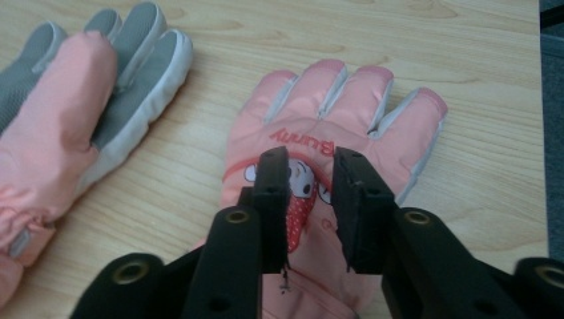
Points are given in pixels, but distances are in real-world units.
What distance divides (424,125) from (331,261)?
0.090 metres

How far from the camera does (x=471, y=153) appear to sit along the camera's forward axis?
0.183 m

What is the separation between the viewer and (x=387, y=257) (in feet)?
0.253

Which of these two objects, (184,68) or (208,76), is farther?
(208,76)

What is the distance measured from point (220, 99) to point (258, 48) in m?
0.053

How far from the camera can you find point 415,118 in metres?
0.152

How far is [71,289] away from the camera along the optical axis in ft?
0.513

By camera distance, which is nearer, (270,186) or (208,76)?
(270,186)

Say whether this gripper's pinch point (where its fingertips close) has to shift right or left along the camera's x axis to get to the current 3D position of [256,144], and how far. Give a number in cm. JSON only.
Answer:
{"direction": "left", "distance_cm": 2.2}

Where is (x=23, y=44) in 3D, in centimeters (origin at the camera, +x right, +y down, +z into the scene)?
(-20.3, -9.1, 22.6)

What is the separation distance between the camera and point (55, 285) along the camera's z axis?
0.157 meters

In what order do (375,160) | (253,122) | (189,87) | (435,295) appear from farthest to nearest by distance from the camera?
(189,87)
(253,122)
(375,160)
(435,295)

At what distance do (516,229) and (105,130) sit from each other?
0.243 metres

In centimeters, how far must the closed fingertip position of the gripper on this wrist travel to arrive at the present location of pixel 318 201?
1.4

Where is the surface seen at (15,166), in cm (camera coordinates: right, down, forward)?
(-12.9, 0.3, 13.9)

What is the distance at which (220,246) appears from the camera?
6.2cm

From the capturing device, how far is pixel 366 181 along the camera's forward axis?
82 mm

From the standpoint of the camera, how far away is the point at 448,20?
22.9 cm

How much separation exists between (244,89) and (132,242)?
0.398ft

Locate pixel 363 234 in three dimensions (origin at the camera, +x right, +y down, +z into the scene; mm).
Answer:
(23, 20, 78)

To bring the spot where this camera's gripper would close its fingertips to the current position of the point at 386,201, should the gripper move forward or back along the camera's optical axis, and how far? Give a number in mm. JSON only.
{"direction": "back", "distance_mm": 37}

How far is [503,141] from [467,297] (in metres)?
0.183

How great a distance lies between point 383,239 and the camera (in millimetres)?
79

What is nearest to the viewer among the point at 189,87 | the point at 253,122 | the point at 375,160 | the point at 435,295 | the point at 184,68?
the point at 435,295

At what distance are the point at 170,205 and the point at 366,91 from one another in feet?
0.436

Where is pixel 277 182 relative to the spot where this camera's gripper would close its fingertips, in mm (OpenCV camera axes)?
(-10, -2, -31)

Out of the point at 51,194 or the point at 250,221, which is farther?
the point at 51,194
